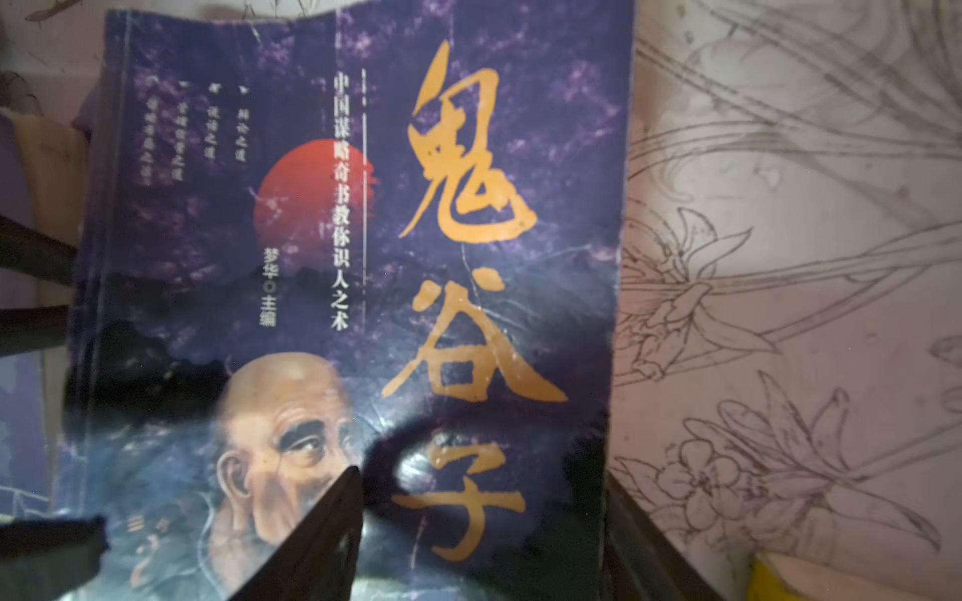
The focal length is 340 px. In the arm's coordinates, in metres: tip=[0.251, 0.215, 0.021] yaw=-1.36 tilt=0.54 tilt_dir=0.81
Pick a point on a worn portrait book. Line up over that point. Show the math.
Worn portrait book: pixel (365, 260)
Spot straight below the gripper: (468, 485)
Gap right in the image ≈ -0.026 m
Gap up in the image ≈ 0.059 m
Image right, in the arm's axes = (cos(yaw), sin(yaw)) = (cos(-1.36), sin(-1.36)) = (0.209, -0.978)
Image up, in the arm's axes = (-sin(yaw), cos(yaw)) = (0.978, 0.209)
Move = gap right × image right + gap up × image up = -0.026 × (0.209, -0.978) + 0.059 × (0.978, 0.209) = (0.052, 0.038) m
Goal = tip + move = (0.251, 0.215) + (0.052, 0.038) = (0.303, 0.253) m
Length of the move = √(0.052² + 0.038²) = 0.064 m
Lined up before moving (within 0.02 m)? 0.064 ≥ 0.02, so no
